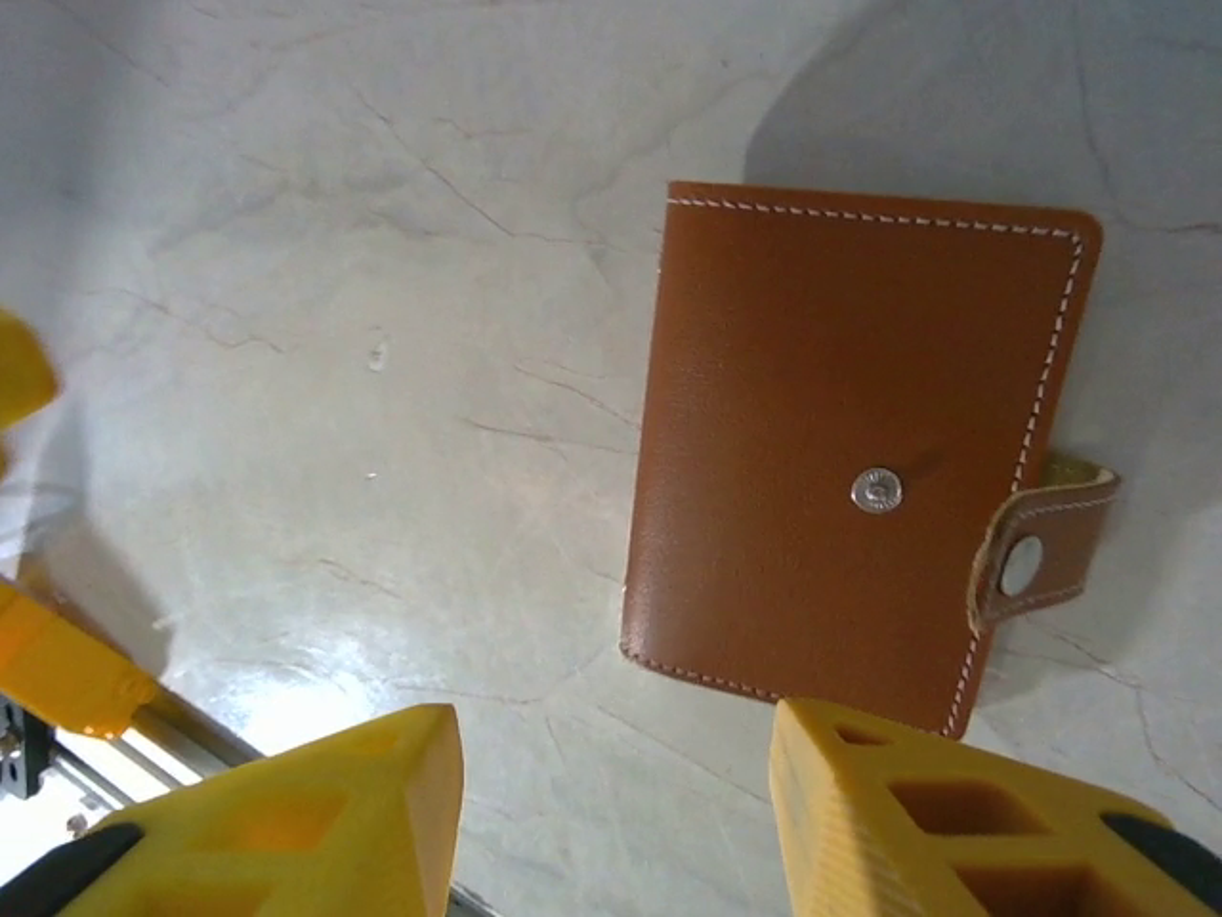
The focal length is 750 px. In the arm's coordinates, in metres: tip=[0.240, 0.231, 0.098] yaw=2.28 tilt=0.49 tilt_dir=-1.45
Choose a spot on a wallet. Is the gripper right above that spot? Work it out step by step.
Wallet: at (854, 495)
Spot straight below the gripper: (749, 570)
Offset right in the picture ≈ 0.021 m
Offset up in the picture ≈ 0.018 m
Picture right, in the arm's axes = (cos(yaw), sin(yaw)) = (cos(2.28), sin(2.28)) = (-0.651, 0.759)
Picture up, in the arm's axes = (-sin(yaw), cos(yaw)) = (-0.759, -0.651)
Move = offset right × picture right + offset up × picture up = 0.021 × (-0.651, 0.759) + 0.018 × (-0.759, -0.651) = (-0.027, 0.004) m
Target = tip + move = (0.240, 0.231) + (-0.027, 0.004) = (0.213, 0.235) m
Length of the move = √((-0.027)² + 0.004²) = 0.027 m
Lined up (within 0.02 m)? 0.027 ≥ 0.02, so no
